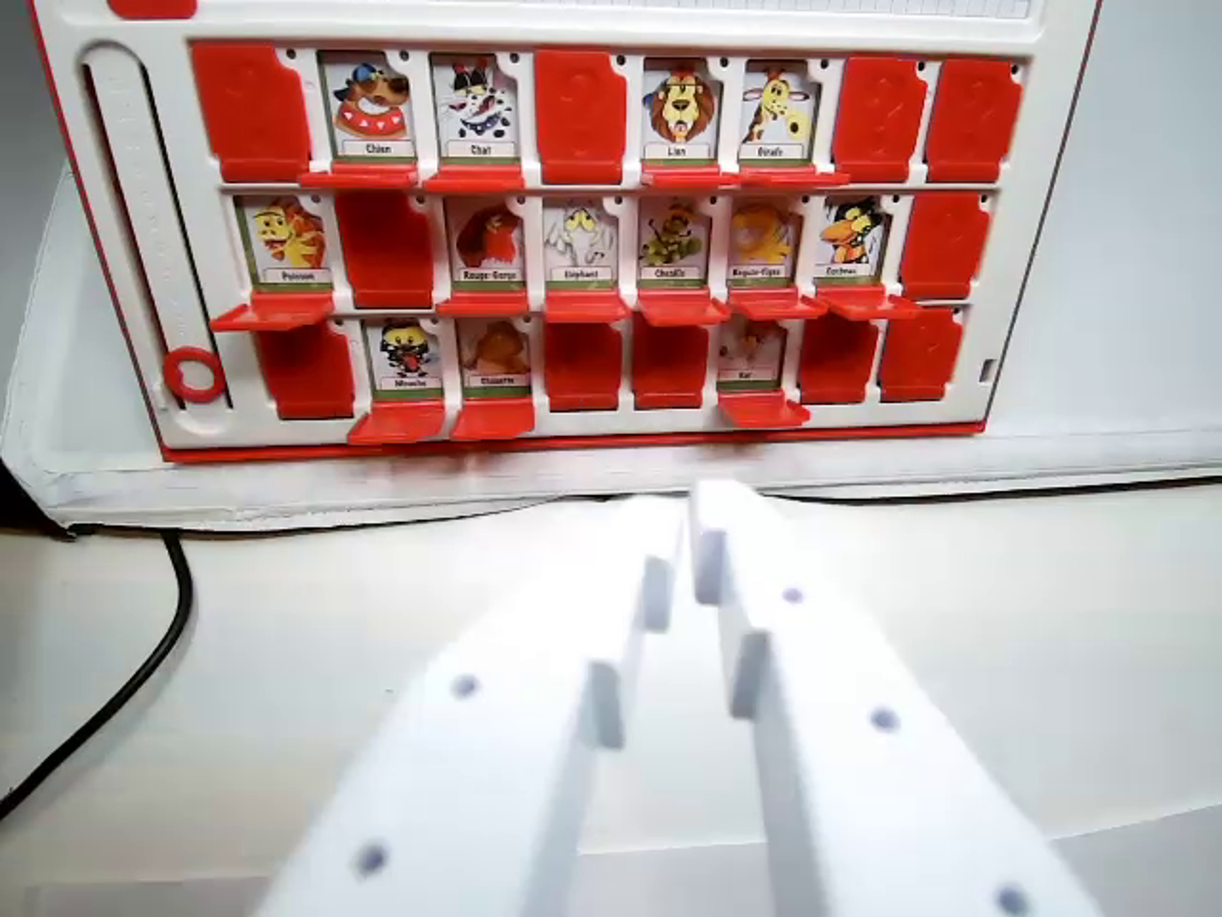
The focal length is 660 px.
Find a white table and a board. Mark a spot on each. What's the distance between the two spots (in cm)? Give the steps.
White table: pixel (1070, 631), depth ≈ 26.5 cm
Board: pixel (573, 230), depth ≈ 22.6 cm
Offset in the image plane ≈ 24.6 cm
Depth offset = 26.5 − 22.6 = 3.9 cm
Total distance = √(offset in the image plane² + depth offset²) = √(24.6² + 3.9²) = 24.9 cm
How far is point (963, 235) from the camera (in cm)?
23.3
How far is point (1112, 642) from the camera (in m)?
0.265
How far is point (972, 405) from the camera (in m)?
0.263
